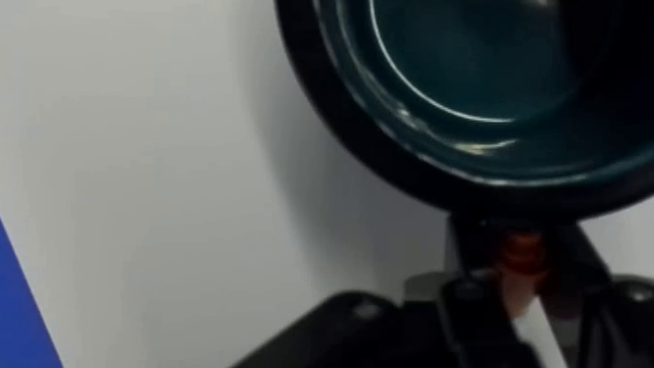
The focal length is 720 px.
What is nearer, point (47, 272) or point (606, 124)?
point (606, 124)

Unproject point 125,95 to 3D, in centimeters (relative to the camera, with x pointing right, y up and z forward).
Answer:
(-6.7, 2.9, 24.4)

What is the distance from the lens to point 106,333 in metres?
0.261

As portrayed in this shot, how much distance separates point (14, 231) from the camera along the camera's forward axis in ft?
0.844

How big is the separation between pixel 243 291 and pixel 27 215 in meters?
0.079

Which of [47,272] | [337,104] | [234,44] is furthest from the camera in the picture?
[47,272]

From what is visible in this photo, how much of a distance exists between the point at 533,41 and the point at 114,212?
0.493 feet

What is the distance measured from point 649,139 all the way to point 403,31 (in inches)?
2.90

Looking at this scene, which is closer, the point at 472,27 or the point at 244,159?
the point at 472,27

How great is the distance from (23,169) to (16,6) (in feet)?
0.177

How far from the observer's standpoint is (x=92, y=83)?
0.802 feet

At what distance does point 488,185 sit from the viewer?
14.4cm

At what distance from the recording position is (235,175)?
9.64 inches

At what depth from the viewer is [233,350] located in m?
0.256

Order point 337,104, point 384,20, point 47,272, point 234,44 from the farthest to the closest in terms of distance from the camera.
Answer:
point 47,272 → point 234,44 → point 384,20 → point 337,104

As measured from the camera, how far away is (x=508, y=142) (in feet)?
0.565

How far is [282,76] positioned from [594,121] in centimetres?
10.6

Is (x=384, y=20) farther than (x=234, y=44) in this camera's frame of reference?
No

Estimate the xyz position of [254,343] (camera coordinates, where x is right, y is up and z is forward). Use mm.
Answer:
(-25, -56, 255)

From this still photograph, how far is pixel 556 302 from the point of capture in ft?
0.479

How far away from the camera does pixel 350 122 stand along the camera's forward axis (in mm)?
144

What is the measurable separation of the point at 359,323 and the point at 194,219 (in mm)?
143

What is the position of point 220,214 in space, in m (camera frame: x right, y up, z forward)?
(-0.036, -0.010, 0.248)
